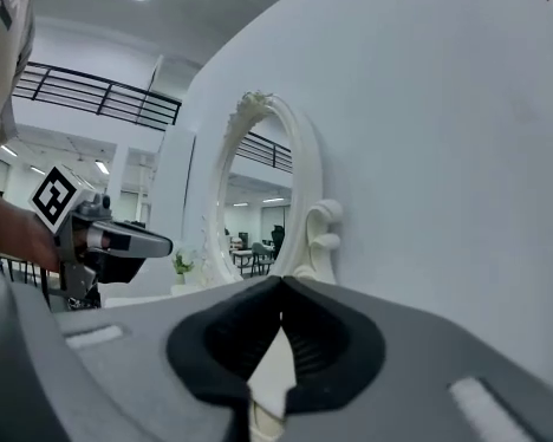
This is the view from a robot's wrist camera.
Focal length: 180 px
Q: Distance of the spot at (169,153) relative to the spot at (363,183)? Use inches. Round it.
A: Approximately 60 inches.
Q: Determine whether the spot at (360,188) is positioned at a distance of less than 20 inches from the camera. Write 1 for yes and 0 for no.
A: 1
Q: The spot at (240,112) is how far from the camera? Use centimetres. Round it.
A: Approximately 60 centimetres.
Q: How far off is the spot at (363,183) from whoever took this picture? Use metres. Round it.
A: Approximately 0.33 metres.
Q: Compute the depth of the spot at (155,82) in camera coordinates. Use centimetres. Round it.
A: Approximately 303 centimetres.
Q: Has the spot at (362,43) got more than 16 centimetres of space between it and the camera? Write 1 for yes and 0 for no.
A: 1
